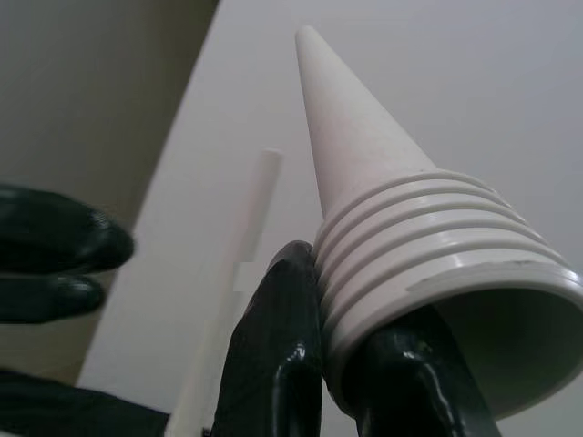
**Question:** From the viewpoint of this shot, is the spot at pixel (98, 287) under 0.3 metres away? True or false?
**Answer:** true

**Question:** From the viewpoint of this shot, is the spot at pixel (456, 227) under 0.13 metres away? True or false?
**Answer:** true

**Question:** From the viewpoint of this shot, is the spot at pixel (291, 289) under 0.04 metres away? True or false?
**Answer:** false

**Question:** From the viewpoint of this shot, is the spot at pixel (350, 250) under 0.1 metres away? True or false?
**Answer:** true

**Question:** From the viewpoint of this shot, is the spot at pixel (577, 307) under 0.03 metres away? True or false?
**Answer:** false

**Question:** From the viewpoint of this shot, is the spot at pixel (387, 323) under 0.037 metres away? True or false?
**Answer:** false

